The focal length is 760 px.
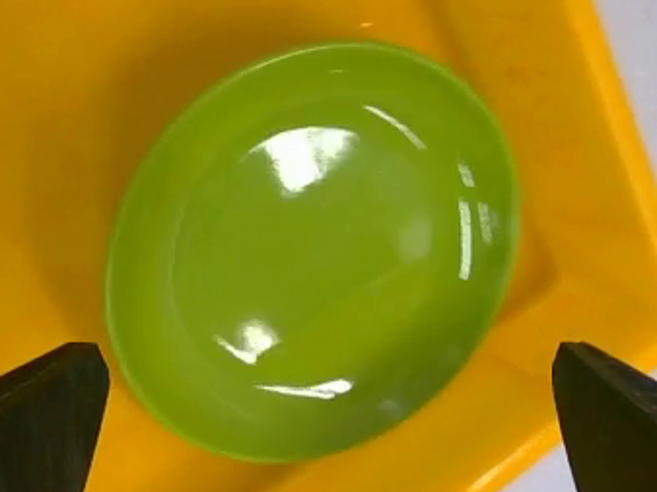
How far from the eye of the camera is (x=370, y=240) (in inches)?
10.96

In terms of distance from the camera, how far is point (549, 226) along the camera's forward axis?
0.949ft

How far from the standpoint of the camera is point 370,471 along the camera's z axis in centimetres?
27.4

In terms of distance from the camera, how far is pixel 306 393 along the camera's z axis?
0.280 m

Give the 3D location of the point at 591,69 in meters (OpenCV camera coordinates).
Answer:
(0.083, -0.055, 0.238)

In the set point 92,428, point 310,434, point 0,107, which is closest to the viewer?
point 92,428

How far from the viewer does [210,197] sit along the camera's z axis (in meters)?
0.257

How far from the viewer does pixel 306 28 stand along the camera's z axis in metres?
0.266

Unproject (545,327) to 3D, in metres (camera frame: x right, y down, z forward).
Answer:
(0.086, 0.032, 0.296)

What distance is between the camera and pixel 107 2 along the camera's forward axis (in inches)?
9.54

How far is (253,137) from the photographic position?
25.7 cm

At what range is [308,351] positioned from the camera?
279 millimetres

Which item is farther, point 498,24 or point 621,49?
point 621,49

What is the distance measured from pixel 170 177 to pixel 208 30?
2.00 inches

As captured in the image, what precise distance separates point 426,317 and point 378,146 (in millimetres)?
68

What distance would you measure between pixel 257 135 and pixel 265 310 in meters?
0.062

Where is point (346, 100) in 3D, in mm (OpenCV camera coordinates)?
(6, -50, 262)

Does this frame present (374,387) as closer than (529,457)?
No

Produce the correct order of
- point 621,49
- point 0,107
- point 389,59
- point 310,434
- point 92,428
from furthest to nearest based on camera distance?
point 621,49 → point 310,434 → point 389,59 → point 0,107 → point 92,428

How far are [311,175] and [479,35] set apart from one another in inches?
2.95

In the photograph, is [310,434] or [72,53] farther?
[310,434]

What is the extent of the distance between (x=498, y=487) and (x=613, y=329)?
0.073 meters

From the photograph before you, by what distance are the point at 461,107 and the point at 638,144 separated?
0.061 metres
